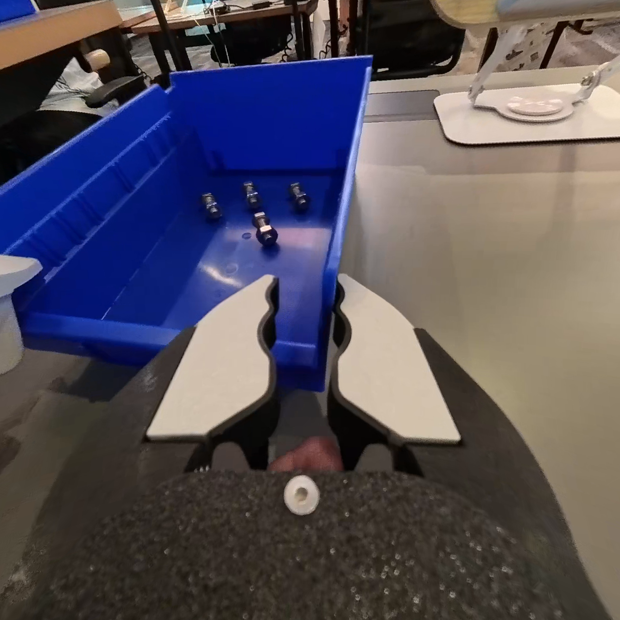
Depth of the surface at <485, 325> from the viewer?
0.197 meters
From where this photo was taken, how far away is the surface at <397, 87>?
0.481 meters
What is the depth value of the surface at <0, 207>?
0.166 meters
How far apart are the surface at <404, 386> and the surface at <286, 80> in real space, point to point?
0.321 meters
